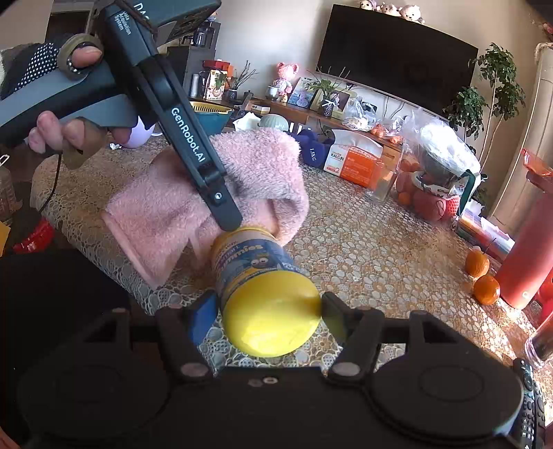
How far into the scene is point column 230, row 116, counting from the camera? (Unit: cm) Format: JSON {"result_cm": 62.5}
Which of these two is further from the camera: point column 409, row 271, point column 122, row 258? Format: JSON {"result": "point column 409, row 271"}
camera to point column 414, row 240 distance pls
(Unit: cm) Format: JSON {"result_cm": 40.5}
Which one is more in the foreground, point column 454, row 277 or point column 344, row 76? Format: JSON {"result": "point column 454, row 277"}
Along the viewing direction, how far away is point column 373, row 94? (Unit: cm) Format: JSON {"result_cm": 167.6}
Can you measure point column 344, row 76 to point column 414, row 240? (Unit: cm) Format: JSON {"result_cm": 181.0}
